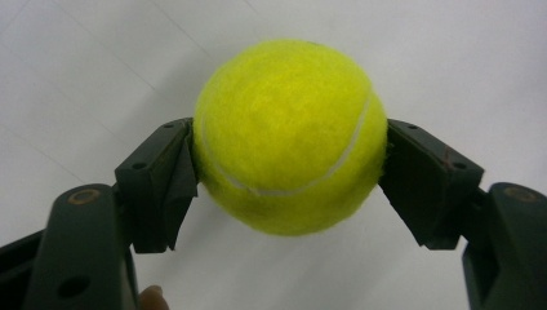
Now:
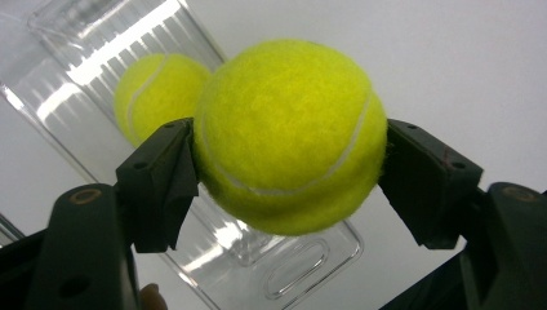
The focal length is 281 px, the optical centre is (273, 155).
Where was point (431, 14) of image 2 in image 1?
hidden
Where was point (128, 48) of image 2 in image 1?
out of view
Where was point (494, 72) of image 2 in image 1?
hidden
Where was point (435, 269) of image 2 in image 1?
out of view
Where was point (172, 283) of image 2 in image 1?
out of view
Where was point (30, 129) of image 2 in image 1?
out of view
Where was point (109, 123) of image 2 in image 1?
out of view
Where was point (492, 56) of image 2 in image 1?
hidden
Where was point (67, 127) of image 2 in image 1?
out of view
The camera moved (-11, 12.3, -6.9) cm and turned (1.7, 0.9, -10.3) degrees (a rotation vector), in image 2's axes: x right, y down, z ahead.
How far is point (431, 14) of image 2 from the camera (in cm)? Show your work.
In image 1: hidden, so can't triangulate
Estimated depth: about 22.4 cm
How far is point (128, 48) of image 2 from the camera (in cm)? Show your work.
In image 1: out of view, so can't triangulate
Estimated depth: about 20.4 cm
